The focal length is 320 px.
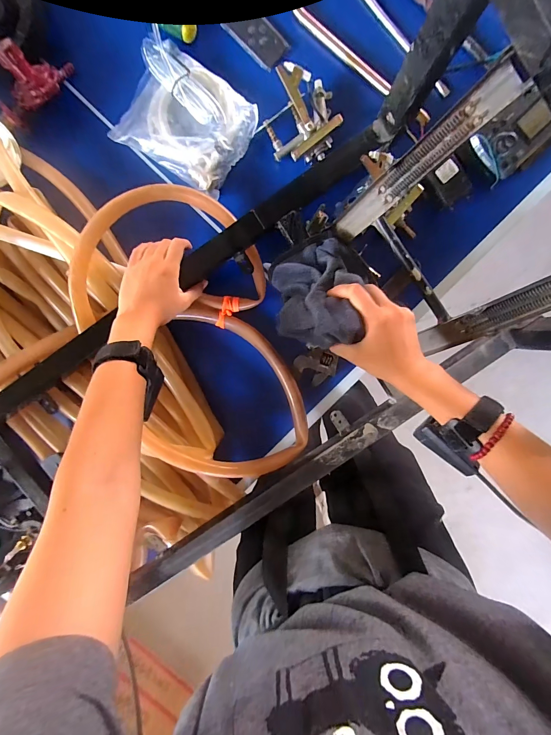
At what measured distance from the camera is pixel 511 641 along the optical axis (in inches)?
8.08

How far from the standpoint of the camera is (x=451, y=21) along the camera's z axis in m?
0.25

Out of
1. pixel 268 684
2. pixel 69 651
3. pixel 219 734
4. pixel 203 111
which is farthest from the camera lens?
pixel 203 111

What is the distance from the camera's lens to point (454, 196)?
43.8 cm

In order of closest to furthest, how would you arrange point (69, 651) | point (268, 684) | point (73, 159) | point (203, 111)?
point (69, 651)
point (268, 684)
point (203, 111)
point (73, 159)

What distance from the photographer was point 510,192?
1.450 feet

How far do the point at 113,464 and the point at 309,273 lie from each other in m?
0.29

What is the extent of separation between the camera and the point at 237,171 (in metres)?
0.47

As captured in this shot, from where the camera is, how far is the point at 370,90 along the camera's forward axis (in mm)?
431

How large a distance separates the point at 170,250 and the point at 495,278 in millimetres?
501

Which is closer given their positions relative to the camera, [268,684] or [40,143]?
[268,684]

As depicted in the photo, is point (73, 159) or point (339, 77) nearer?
point (339, 77)

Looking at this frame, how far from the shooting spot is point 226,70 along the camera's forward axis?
0.44 meters

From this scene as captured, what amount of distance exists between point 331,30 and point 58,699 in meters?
0.71

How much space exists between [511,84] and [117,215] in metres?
0.43

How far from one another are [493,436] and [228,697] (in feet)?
0.94

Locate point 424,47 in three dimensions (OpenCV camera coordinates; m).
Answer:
(0.132, -0.284, 0.285)

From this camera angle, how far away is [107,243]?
467 mm

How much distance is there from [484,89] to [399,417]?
0.35 m

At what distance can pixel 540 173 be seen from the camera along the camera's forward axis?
0.43 m

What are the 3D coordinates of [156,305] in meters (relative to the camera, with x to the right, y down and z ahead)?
(-0.143, -0.075, 0.388)

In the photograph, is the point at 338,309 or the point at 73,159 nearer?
the point at 338,309

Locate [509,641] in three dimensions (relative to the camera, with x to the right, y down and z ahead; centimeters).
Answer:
(15.0, 17.5, 20.6)
